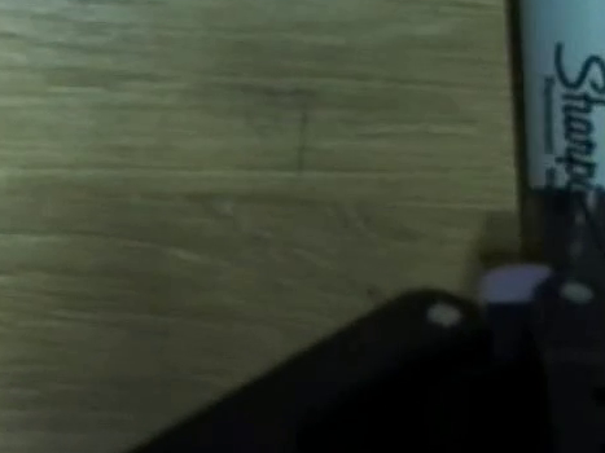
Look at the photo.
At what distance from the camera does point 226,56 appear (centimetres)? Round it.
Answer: 18 cm
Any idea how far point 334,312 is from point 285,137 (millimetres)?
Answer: 36 mm
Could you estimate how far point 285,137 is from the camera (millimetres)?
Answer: 182 mm
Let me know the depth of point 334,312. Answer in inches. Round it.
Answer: 7 in
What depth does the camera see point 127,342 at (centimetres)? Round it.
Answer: 18 cm
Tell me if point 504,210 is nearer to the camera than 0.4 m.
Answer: yes
